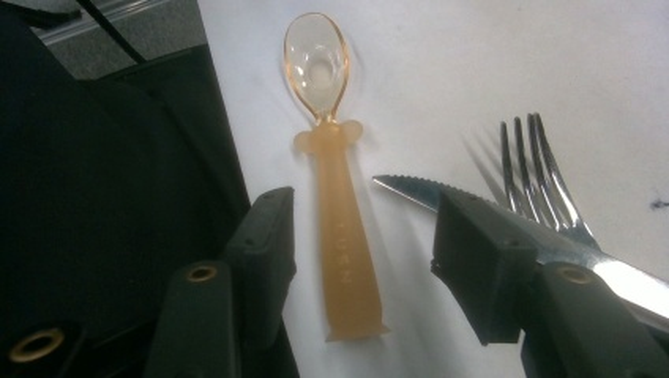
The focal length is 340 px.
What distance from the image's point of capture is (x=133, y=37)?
38.74 inches

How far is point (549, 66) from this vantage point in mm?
147

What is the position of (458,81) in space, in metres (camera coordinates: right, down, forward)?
(0.054, -0.047, 0.148)

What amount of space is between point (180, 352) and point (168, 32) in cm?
113.1

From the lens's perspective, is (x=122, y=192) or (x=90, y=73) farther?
(x=90, y=73)

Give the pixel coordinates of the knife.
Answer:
[411, 191]

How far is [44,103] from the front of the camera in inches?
6.33

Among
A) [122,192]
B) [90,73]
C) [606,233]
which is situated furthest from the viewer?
[90,73]

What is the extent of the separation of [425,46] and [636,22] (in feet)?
0.30

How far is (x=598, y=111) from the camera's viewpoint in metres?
0.14

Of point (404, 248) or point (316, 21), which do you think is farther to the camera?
point (316, 21)

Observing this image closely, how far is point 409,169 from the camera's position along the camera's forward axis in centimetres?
13.7

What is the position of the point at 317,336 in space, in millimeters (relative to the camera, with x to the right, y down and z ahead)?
(-6, 51, 119)

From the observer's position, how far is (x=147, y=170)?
0.529 feet

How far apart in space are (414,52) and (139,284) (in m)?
0.15

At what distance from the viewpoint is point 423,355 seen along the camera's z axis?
0.374 feet

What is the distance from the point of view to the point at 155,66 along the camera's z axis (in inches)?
11.31

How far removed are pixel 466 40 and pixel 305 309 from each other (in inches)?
5.33
